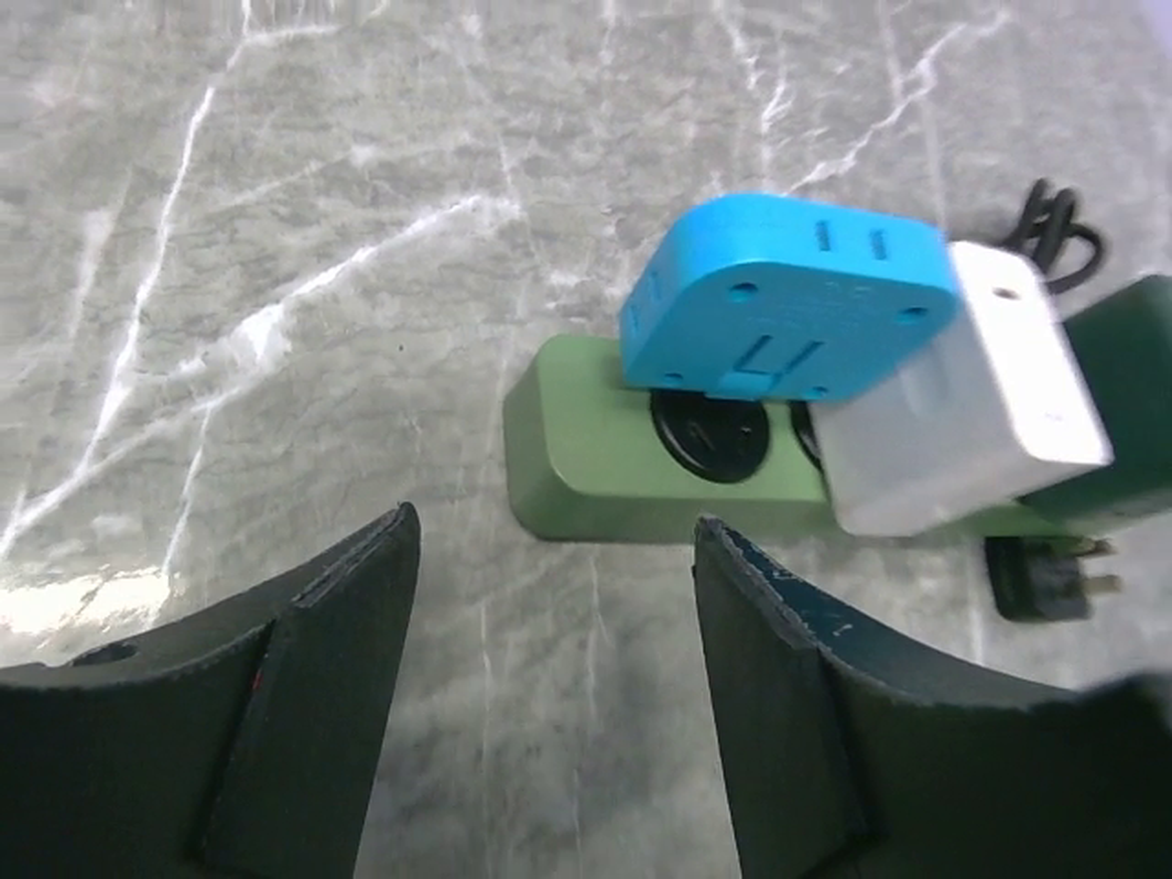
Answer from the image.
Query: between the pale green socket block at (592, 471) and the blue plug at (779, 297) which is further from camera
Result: The pale green socket block.
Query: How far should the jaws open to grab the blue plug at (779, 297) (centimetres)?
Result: 6.7 cm.
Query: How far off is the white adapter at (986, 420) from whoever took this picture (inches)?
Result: 5.9 in.
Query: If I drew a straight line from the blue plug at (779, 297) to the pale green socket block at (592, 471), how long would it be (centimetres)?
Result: 5.7 cm.
